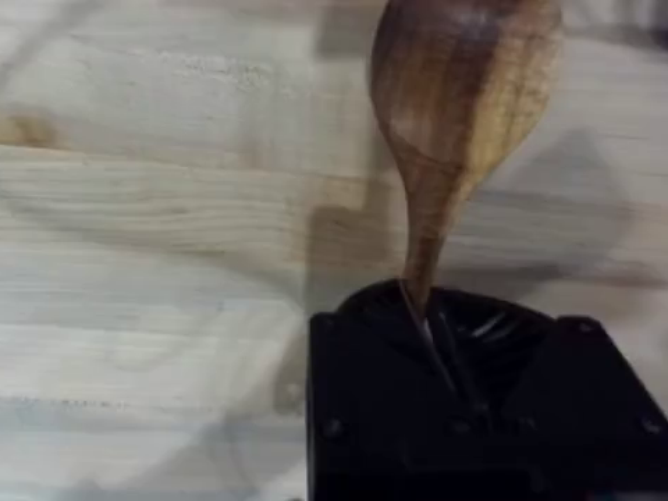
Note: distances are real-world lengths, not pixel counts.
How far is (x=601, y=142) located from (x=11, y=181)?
0.271 meters

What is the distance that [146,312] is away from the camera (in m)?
0.253

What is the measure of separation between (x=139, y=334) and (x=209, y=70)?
13.7 centimetres

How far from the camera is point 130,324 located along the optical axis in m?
0.255

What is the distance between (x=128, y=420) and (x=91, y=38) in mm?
197

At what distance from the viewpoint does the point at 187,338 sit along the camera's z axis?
261mm

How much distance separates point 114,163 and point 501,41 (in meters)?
0.167

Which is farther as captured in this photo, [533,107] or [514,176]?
[514,176]

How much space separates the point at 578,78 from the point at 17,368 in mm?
308

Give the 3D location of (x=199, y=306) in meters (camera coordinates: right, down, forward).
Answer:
(-0.069, 0.029, 0.255)

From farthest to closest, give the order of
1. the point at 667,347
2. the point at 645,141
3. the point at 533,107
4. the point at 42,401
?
the point at 667,347
the point at 42,401
the point at 645,141
the point at 533,107

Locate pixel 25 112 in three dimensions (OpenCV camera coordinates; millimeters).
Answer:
(-133, -60, 211)

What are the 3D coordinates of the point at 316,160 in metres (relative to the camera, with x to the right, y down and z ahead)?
(-0.008, -0.041, 0.233)

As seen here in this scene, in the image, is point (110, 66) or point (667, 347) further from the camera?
point (667, 347)

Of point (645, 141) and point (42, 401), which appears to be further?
point (42, 401)

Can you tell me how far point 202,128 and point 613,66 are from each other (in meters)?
0.181

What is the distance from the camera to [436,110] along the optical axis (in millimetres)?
189

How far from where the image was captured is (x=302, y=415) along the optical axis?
286mm

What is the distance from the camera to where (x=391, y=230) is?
25.0 cm

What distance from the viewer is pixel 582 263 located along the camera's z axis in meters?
0.267

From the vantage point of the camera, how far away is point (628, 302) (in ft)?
0.915

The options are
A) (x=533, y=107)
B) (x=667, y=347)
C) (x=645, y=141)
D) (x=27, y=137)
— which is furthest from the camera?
(x=667, y=347)

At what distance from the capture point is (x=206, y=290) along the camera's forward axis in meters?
0.252
